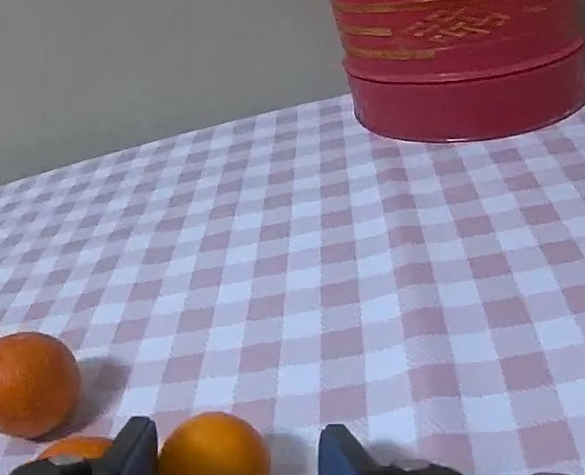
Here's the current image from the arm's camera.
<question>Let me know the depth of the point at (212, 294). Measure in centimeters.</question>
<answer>I'd say 26.9 centimeters.</answer>
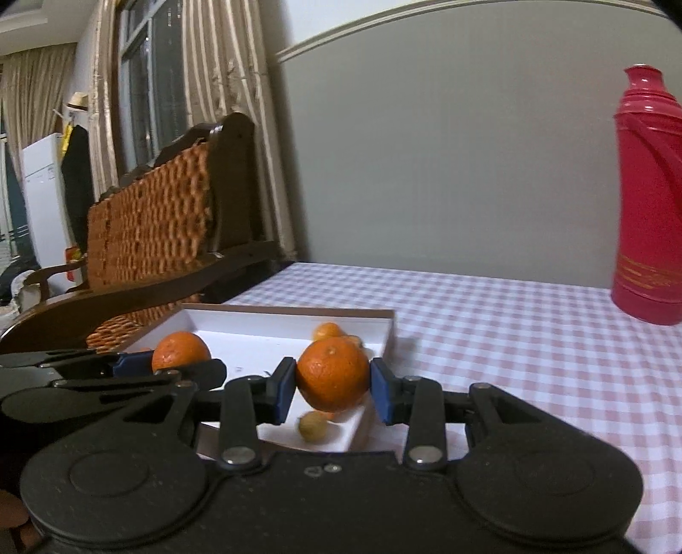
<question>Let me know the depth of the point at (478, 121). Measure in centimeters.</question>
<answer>I'd say 46.7 centimeters.</answer>
